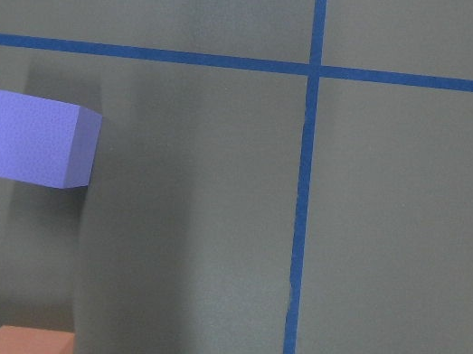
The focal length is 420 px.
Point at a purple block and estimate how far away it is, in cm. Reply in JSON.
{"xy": [42, 141], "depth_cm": 29.3}
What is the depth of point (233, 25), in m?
0.360
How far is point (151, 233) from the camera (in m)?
0.349
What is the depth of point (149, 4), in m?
0.361
